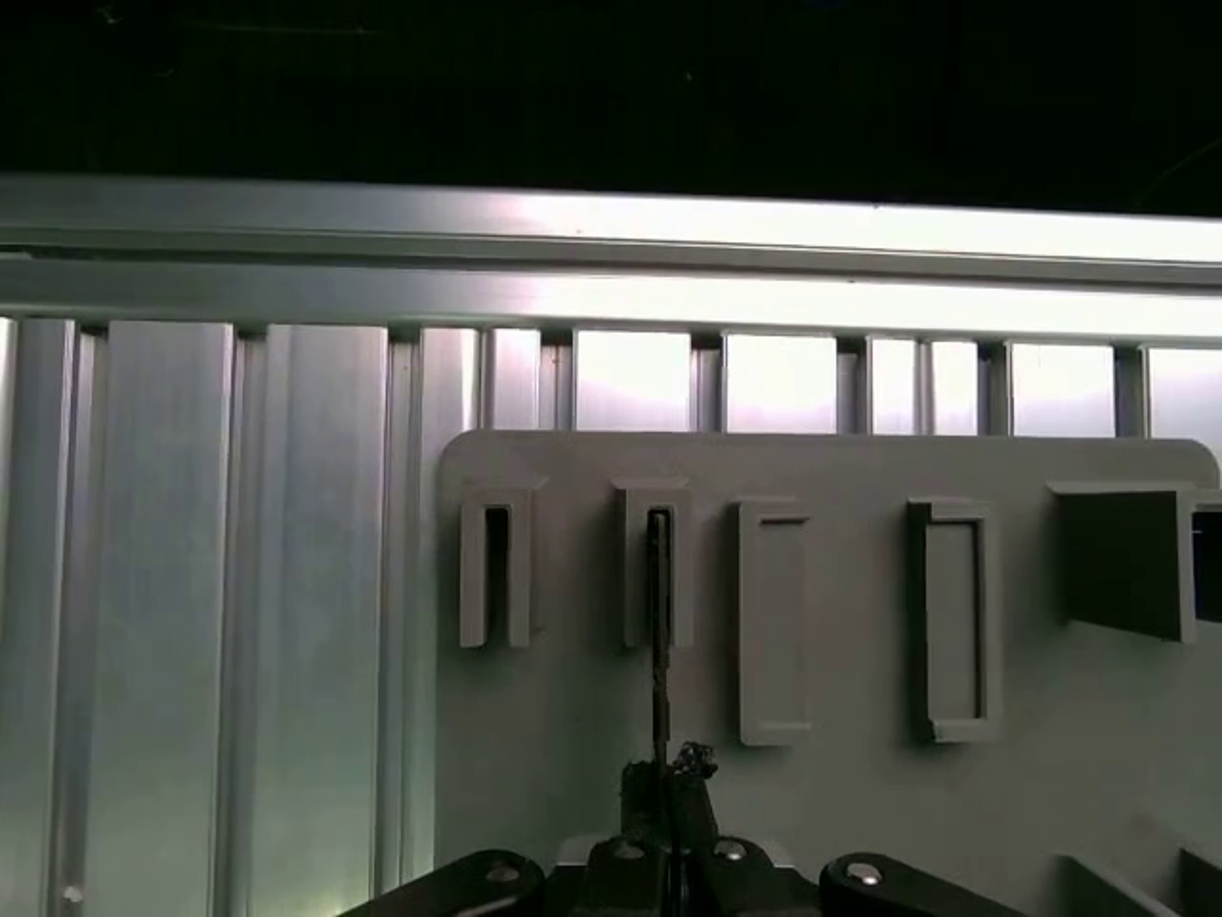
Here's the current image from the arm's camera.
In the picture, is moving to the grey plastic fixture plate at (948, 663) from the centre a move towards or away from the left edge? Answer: away from
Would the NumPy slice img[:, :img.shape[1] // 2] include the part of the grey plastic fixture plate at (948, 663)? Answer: no
